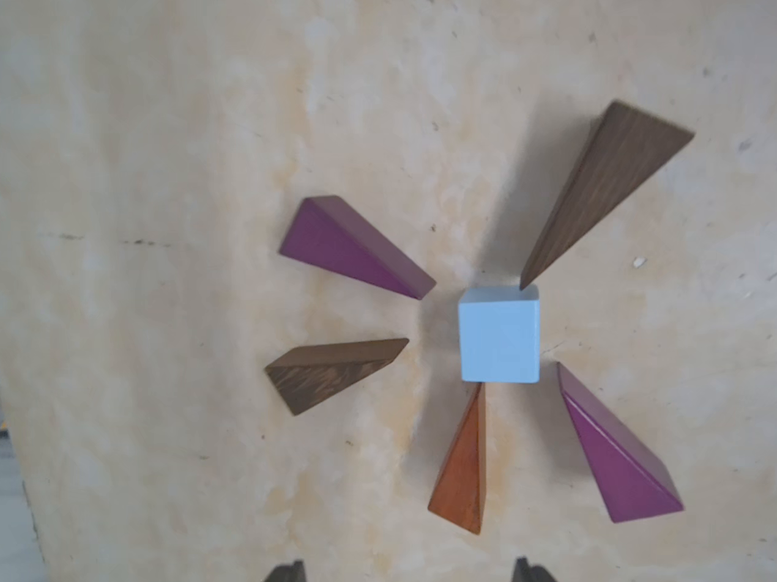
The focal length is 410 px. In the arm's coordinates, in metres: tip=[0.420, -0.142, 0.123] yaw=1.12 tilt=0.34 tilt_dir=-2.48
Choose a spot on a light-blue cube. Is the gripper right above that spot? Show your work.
Light-blue cube: pixel (500, 334)
Spot straight below the gripper: (461, 403)
Offset right in the picture ≈ 0.015 m
Offset up in the picture ≈ 0.034 m
Picture right, in the arm's axes = (cos(yaw), sin(yaw)) = (cos(1.12), sin(1.12)) = (0.436, 0.900)
Picture up, in the arm's axes = (-sin(yaw), cos(yaw)) = (-0.900, 0.436)
Move = offset right * picture right + offset up * picture up = 0.015 * (0.436, 0.900) + 0.034 * (-0.900, 0.436) = (-0.024, 0.028) m
Goal = tip + move = (0.420, -0.142) + (-0.024, 0.028) = (0.396, -0.114) m
Length of the move = sqrt((-0.024)^2 + 0.028^2) = 0.037 m
Lined up (within 0.02 m)? 0.037 >= 0.02, so no
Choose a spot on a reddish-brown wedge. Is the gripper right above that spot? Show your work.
Reddish-brown wedge: pixel (464, 466)
Spot straight below the gripper: (461, 403)
Offset right in the picture ≈ 0.004 m
Offset up in the picture ≈ -0.024 m
Picture right, in the arm's axes = (cos(yaw), sin(yaw)) = (cos(1.12), sin(1.12)) = (0.436, 0.900)
Picture up, in the arm's axes = (-sin(yaw), cos(yaw)) = (-0.900, 0.436)
Move = offset right * picture right + offset up * picture up = 0.004 * (0.436, 0.900) + (-0.024) * (-0.900, 0.436) = (0.023, -0.007) m
Goal = tip + move = (0.420, -0.142) + (0.023, -0.007) = (0.443, -0.149) m
Length of the move = sqrt(0.023^2 + (-0.007)^2) = 0.024 m
Lined up (within 0.02 m)? 0.024 >= 0.02, so no
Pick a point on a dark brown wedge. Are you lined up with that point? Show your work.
Dark brown wedge: pixel (602, 186)
Spot straight below the gripper: (461, 403)
Offset right in the picture ≈ 0.043 m
Offset up in the picture ≈ 0.082 m
Picture right, in the arm's axes = (cos(yaw), sin(yaw)) = (cos(1.12), sin(1.12)) = (0.436, 0.900)
Picture up, in the arm's axes = (-sin(yaw), cos(yaw)) = (-0.900, 0.436)
Move = offset right * picture right + offset up * picture up = 0.043 * (0.436, 0.900) + 0.082 * (-0.900, 0.436) = (-0.055, 0.074) m
Goal = tip + move = (0.420, -0.142) + (-0.055, 0.074) = (0.365, -0.068) m
Length of the move = sqrt((-0.055)^2 + 0.074^2) = 0.092 m
Lined up (within 0.02 m)? 0.092 >= 0.02, so no
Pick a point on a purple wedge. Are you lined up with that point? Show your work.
Purple wedge: pixel (623, 453)
Spot straight below the gripper: (461, 403)
Offset right in the picture ≈ 0.062 m
Offset up in the picture ≈ -0.007 m
Picture right, in the arm's axes = (cos(yaw), sin(yaw)) = (cos(1.12), sin(1.12)) = (0.436, 0.900)
Picture up, in the arm's axes = (-sin(yaw), cos(yaw)) = (-0.900, 0.436)
Move = offset right * picture right + offset up * picture up = 0.062 * (0.436, 0.900) + (-0.007) * (-0.900, 0.436) = (0.033, 0.053) m
Goal = tip + move = (0.420, -0.142) + (0.033, 0.053) = (0.453, -0.089) m
Length of the move = sqrt(0.033^2 + 0.053^2) = 0.062 m
Lined up (within 0.02 m)? 0.062 >= 0.02, so no
